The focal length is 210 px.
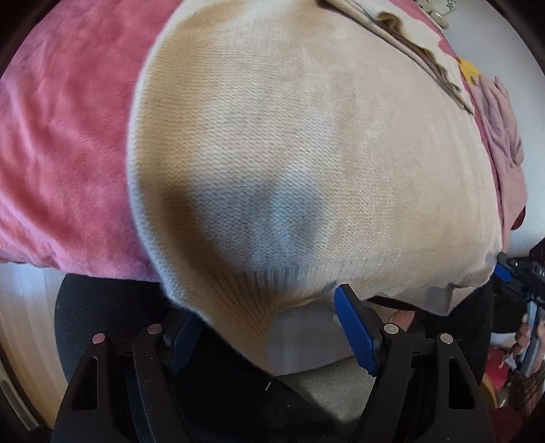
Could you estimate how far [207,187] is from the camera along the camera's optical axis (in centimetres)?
8.5

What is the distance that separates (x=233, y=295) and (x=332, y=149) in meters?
0.091

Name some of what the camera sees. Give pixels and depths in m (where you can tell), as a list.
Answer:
- cream knit sweater [307,143]: 0.094 m
- pink plush blanket [61,136]
- pale pink garment [504,130]

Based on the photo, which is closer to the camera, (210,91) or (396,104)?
(210,91)

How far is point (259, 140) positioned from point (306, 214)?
0.138ft

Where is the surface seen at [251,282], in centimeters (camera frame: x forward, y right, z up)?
(10.6, -1.1, -2.8)

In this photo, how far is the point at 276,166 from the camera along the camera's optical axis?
0.302 ft

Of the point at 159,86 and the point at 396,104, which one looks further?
the point at 396,104

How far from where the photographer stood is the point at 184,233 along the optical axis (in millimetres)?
86

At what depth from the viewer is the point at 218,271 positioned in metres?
0.097

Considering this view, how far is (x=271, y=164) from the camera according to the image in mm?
91

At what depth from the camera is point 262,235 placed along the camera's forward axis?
0.322ft

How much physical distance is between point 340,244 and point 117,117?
14.3 cm

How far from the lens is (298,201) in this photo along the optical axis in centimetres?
9.8

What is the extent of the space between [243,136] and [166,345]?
0.308 ft

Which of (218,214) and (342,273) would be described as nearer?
(218,214)

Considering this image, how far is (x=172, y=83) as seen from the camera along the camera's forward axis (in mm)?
69

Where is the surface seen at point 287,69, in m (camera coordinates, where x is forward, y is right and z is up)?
(0.087, 0.008, 0.086)
